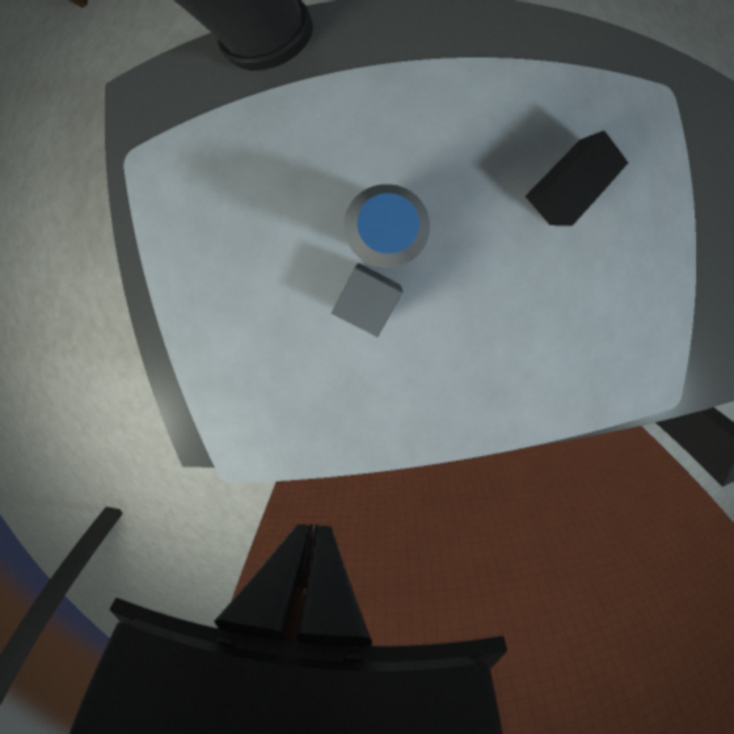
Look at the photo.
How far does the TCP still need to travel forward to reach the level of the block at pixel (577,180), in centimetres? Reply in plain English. In the gripper's forward direction, the gap from the tips to the block at pixel (577,180) measures 17.2 cm.
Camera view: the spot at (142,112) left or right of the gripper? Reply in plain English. Horizontally, the spot at (142,112) is offset from the gripper to the left.
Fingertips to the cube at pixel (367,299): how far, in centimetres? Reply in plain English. The gap between the jaw tips and the cube at pixel (367,299) is about 18.7 cm.
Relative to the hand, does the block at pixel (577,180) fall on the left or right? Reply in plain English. Horizontally, the block at pixel (577,180) is offset from the gripper to the right.
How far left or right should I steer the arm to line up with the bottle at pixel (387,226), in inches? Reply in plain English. Relative to the jaws, the side-to-side position of the bottle at pixel (387,226) is 1.1 in right.
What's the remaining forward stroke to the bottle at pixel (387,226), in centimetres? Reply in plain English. The bottle at pixel (387,226) lies ahead of the gripper tips, along the gripper axis, by 8.0 cm.
